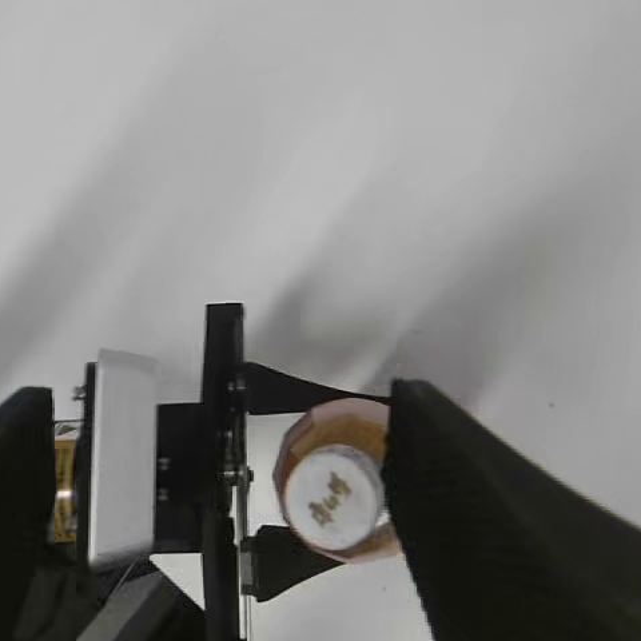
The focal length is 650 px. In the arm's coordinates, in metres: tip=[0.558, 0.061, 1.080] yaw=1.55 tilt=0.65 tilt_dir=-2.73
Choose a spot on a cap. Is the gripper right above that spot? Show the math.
Cap: pixel (334, 496)
Going straight down, the gripper lands at: (325, 415)
Gap right in the image ≈ 0.008 m
Gap up in the image ≈ -0.023 m
Image right, in the arm's axes = (cos(yaw), sin(yaw)) = (cos(1.55), sin(1.55)) = (0.021, 1.000)
Image up, in the arm's axes = (-sin(yaw), cos(yaw)) = (-1.000, 0.021)
Move = gap right · image right + gap up · image up = 0.008 · (0.021, 1.000) + (-0.023) · (-1.000, 0.021) = (0.023, 0.008) m
New position = tip + move = (0.558, 0.061) + (0.023, 0.008) = (0.581, 0.069) m
Distance to move = √(0.023² + 0.008²) = 0.024 m
Lined up (within 0.02 m)? 0.024 ≥ 0.02, so no
